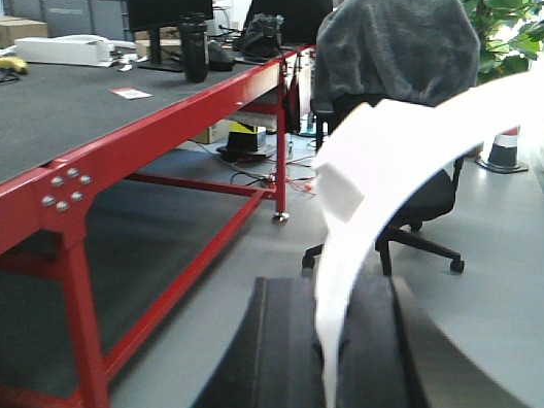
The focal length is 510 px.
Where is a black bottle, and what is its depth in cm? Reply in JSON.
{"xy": [195, 48], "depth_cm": 160.1}
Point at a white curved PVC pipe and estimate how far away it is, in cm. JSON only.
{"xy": [431, 135], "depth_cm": 9.1}
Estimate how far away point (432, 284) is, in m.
2.105
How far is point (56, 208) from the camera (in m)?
0.887
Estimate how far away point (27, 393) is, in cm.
138.4
